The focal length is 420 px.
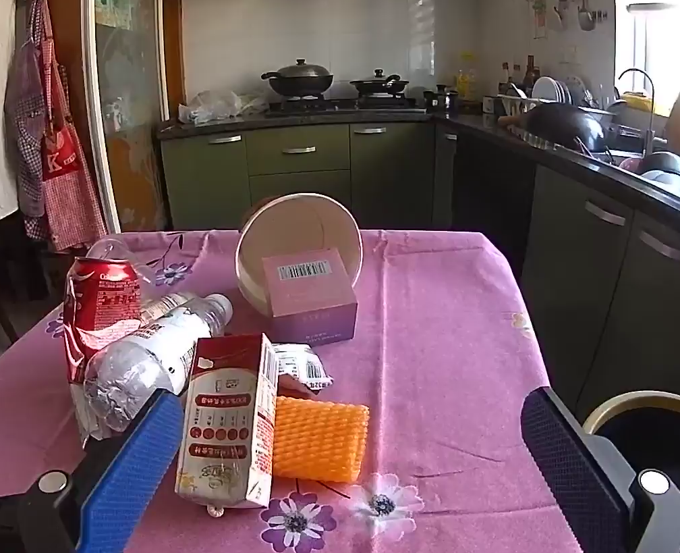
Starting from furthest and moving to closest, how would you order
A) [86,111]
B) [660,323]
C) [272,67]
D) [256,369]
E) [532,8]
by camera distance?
[272,67] → [532,8] → [86,111] → [660,323] → [256,369]

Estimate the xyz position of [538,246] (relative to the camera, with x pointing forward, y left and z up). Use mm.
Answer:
(1060, -552, 86)

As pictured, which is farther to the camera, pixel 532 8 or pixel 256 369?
pixel 532 8

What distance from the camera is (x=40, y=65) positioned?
965 mm

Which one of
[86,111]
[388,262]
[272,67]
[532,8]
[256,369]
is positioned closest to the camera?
[256,369]

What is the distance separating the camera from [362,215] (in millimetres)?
1957

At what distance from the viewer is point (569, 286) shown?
3.034 ft

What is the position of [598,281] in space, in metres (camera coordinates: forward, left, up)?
(0.809, -0.583, -0.011)

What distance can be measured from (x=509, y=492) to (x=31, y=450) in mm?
380

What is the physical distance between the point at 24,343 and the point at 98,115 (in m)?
0.995

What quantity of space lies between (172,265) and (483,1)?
2368 millimetres

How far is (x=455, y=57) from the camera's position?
2.128 meters

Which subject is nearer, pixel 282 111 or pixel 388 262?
pixel 388 262

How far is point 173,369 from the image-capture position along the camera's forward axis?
0.226 m

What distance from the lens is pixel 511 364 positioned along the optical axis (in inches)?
14.05

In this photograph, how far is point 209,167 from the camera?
1782 millimetres

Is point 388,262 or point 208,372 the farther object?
point 388,262

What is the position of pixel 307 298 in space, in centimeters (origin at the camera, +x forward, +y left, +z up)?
(34.3, 2.7, -1.8)

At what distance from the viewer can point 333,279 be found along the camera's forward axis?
36.0 cm

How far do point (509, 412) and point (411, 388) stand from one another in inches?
3.40

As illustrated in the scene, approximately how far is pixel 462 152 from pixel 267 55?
1253 millimetres

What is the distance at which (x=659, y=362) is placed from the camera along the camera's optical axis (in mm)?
612

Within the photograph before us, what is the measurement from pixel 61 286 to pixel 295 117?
157.9 centimetres
